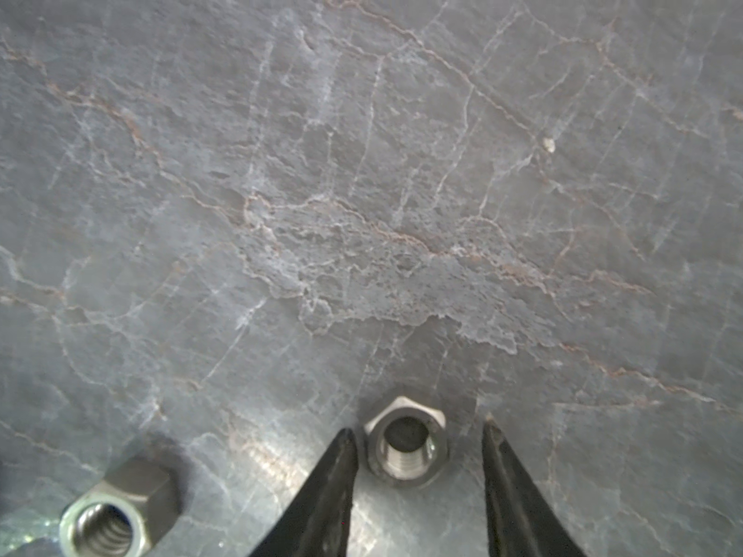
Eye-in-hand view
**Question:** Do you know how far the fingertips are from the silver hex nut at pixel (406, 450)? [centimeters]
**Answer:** 1.0 cm from the fingertips.

